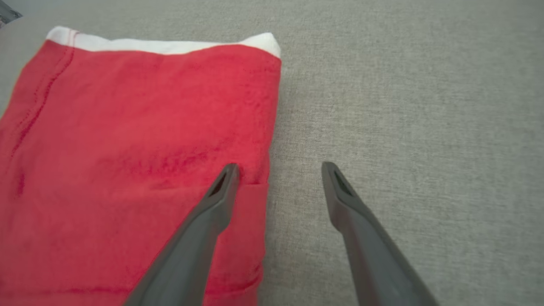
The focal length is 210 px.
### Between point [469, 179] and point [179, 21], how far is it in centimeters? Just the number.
27.6

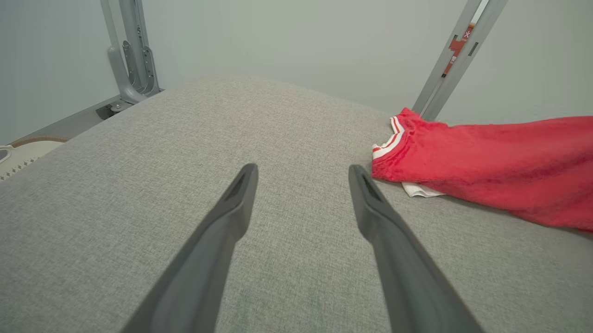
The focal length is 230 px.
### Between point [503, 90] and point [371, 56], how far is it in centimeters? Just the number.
37.3

